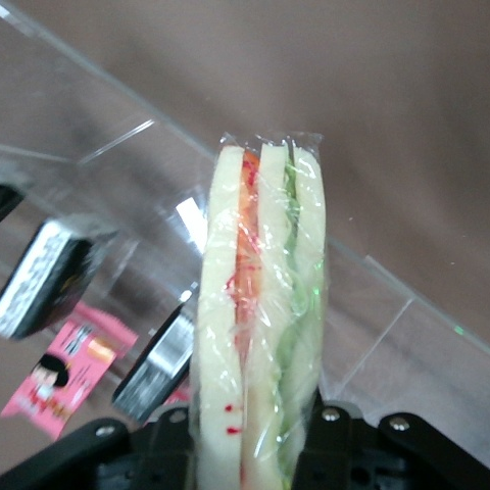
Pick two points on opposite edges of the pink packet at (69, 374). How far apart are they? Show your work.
Actual span ≈ 10.9 cm
Edge pixels: (35, 423), (111, 316)
Span in pixels = √((111 - 35)² + (423 - 316)²) = 131 px
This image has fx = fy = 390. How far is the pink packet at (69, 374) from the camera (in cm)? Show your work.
Distance from the camera = focal length × actual span / span in pixels = 390 × 10.9 / 131 = 32.5 cm
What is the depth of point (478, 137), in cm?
34.6
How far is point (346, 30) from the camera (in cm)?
33.7
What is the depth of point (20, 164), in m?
0.222
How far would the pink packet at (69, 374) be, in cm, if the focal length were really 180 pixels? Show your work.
Distance from the camera = focal length × actual span / span in pixels = 180 × 10.9 / 131 = 15.0 cm
